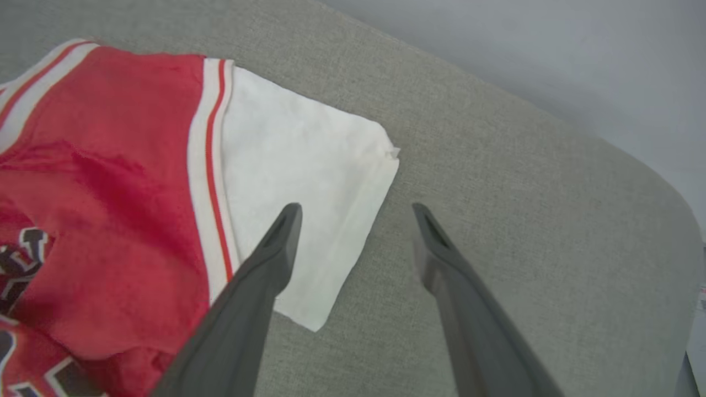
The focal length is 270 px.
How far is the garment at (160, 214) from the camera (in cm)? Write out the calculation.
Actual size: about 20.4 cm
Edge pixels: (91, 376), (227, 60)
Apparent size = sqrt((227 - 91)^2 + (376 - 60)^2) = 344 px
Depth = focal length * actual size / apparent size = 270 * 20.4 / 344 = 16.0 cm
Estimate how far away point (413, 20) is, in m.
0.326
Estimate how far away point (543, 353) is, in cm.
20.5
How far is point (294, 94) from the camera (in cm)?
18.9
